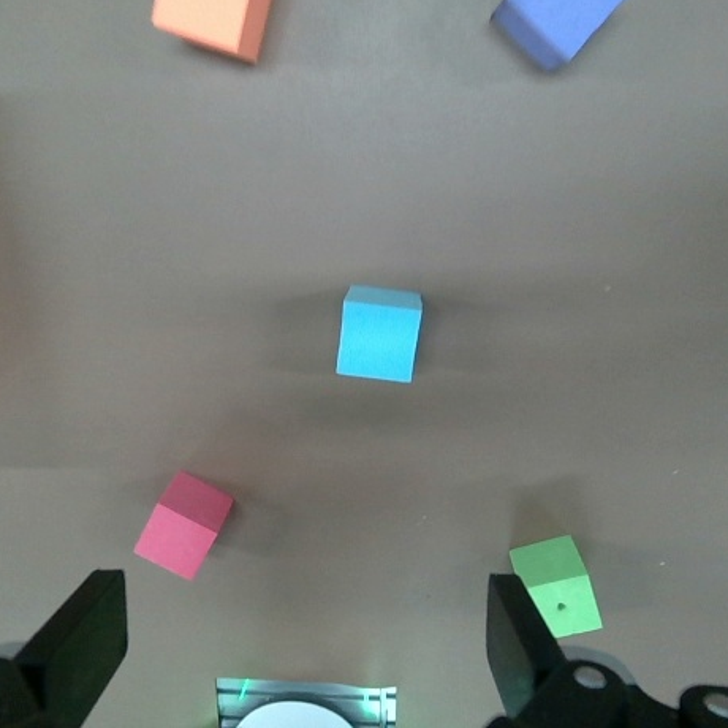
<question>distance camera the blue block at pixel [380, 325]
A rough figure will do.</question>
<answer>46 centimeters</answer>
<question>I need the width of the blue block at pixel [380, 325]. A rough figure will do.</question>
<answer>6 centimeters</answer>
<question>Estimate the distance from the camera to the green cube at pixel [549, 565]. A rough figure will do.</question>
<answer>55 centimeters</answer>
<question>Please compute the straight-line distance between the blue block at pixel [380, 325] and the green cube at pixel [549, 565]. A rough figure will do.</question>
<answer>28 centimeters</answer>
